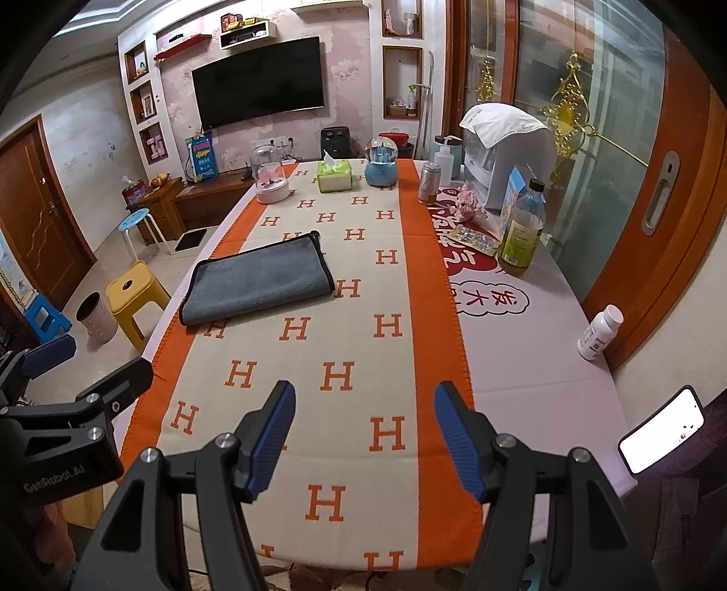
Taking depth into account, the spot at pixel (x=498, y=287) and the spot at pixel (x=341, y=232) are 14.1 inches apart.
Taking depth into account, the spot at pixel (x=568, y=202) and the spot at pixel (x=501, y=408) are 27.6 inches apart.
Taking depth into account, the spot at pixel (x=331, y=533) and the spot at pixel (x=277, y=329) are 12.4 inches apart.
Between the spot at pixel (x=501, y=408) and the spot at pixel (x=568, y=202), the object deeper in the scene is the spot at pixel (x=568, y=202).
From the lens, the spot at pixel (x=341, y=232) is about 24.2 inches away.
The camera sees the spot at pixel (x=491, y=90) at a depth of 31.7 inches.
